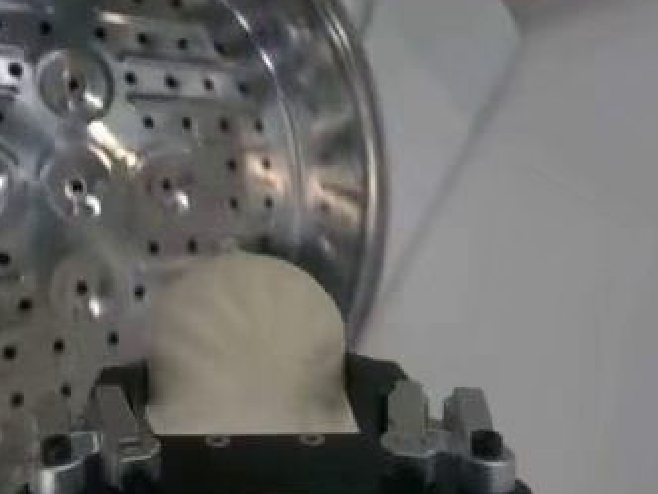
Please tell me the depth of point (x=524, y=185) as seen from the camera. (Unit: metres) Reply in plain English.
The z-distance from the camera to point (x=524, y=185) is 0.667 m.
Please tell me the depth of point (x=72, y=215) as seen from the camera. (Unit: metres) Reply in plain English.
The z-distance from the camera to point (x=72, y=215) is 0.315 m.
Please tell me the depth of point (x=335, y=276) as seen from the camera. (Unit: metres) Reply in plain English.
The z-distance from the camera to point (x=335, y=276) is 0.369 m.
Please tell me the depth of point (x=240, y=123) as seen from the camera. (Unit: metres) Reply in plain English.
The z-distance from the camera to point (x=240, y=123) is 0.381 m.
